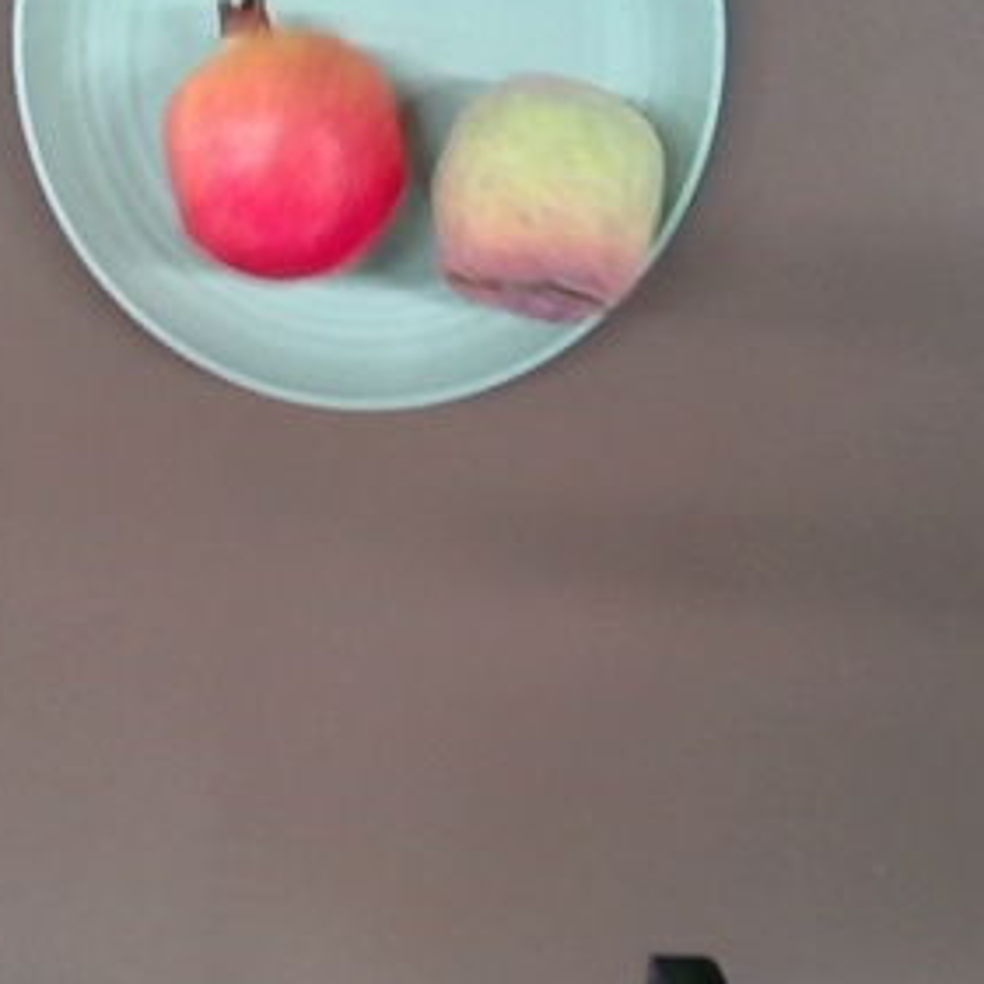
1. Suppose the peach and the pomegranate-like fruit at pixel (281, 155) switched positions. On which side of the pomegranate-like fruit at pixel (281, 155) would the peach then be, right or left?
left
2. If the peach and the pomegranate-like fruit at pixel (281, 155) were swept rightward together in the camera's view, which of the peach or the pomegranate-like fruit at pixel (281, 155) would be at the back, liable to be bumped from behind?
the pomegranate-like fruit
